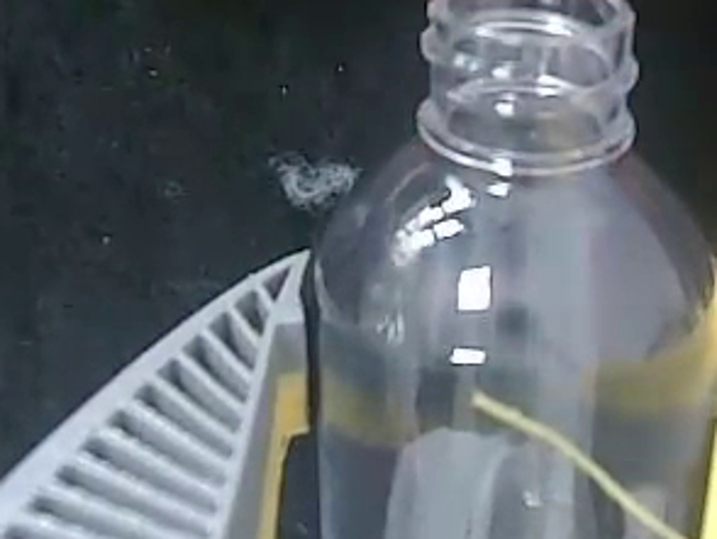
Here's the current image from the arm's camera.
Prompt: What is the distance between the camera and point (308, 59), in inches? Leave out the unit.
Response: 7.6

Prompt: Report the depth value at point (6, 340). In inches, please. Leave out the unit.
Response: 7.9

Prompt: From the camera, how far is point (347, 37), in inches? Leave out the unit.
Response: 7.6

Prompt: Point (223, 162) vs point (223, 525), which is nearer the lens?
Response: point (223, 525)

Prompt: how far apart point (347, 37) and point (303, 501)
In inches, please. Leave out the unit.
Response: 3.1

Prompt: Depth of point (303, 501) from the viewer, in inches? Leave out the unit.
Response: 7.5

